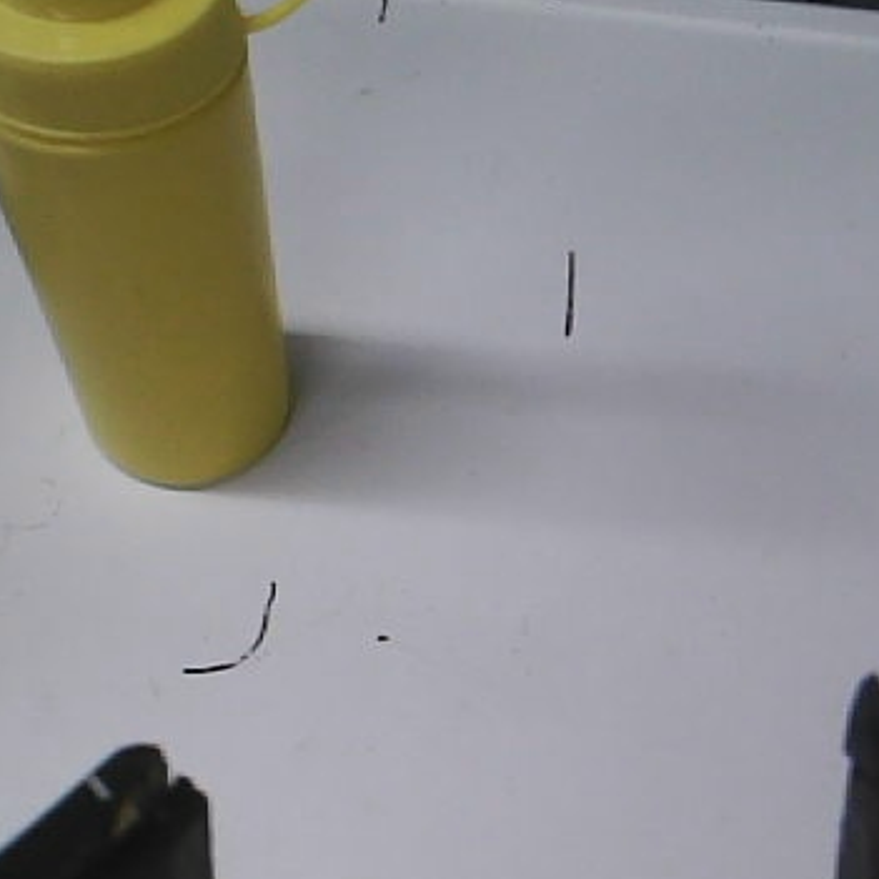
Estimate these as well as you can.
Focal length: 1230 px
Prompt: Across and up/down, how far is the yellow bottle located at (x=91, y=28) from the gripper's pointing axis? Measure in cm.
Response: left: 8.3 cm; up: 6.9 cm

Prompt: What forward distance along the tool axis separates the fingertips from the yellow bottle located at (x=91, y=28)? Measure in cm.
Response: ~16.2 cm

